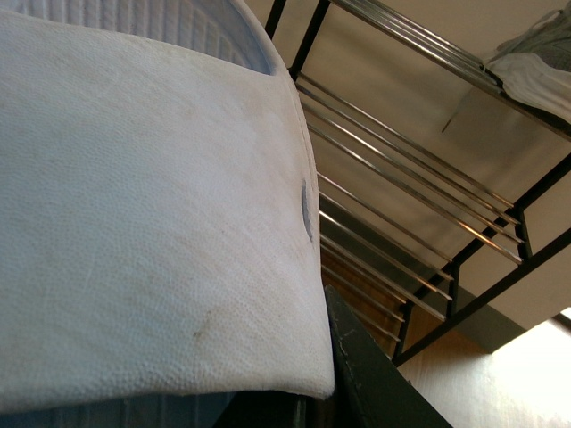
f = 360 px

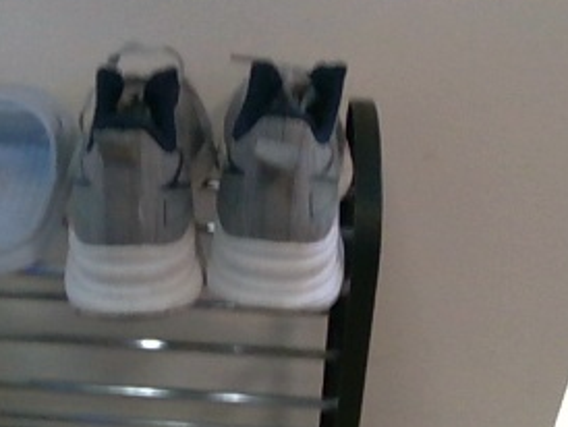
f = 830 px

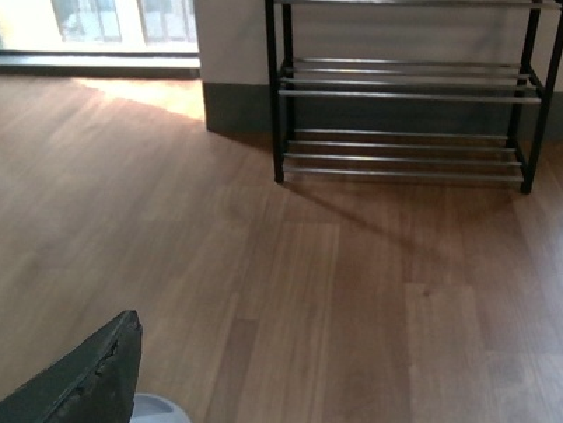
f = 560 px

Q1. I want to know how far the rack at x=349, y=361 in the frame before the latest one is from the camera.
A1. It's roughly 0.502 m from the lens.

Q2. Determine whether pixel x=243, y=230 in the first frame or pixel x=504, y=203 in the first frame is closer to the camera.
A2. Pixel x=243, y=230 in the first frame is closest.

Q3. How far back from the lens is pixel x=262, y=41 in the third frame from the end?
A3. Pixel x=262, y=41 in the third frame from the end sits about 0.107 m away.

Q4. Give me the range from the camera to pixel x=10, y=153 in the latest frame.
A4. 1.277 m from the camera.

